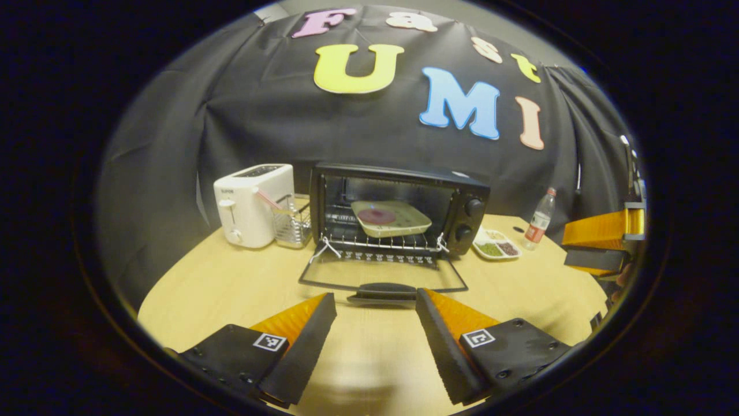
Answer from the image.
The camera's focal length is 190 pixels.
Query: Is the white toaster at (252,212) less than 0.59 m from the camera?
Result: Yes.
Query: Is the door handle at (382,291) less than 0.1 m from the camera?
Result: No.
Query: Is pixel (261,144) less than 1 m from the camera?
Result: Yes.
